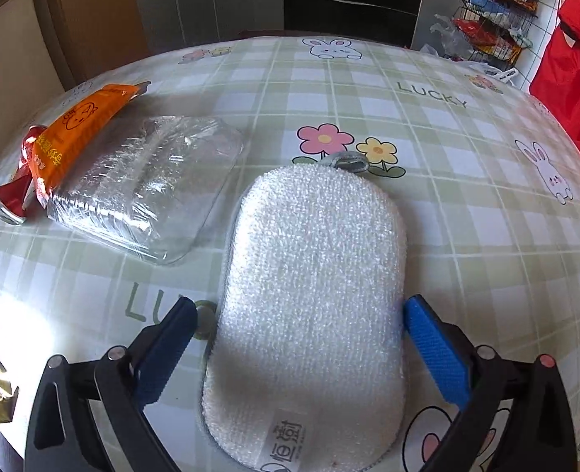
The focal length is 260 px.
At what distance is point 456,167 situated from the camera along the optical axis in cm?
16.2

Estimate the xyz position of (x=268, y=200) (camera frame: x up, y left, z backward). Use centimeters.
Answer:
(1.7, 1.1, -12.5)

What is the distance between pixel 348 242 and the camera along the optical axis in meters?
0.111

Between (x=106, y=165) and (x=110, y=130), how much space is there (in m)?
0.049

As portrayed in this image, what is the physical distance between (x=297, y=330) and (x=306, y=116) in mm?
164

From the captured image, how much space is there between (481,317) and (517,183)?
14.2 centimetres

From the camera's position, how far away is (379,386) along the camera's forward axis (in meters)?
0.081

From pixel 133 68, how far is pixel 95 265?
1.193ft

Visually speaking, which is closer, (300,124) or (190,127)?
(190,127)

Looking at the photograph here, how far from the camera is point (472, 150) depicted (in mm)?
174

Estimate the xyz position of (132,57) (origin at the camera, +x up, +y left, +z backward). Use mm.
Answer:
(607, 557, -591)

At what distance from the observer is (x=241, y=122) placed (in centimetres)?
18.8

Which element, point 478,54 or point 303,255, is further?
point 478,54

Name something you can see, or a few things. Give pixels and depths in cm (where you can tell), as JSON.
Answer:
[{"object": "bench", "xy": [488, 195], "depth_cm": 14.9}, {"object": "orange sachet", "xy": [73, 133]}, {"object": "clear plastic tray", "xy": [144, 187]}]

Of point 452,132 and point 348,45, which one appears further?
point 348,45

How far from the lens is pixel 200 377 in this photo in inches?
3.96

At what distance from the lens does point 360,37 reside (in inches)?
52.27

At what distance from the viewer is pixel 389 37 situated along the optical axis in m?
1.264
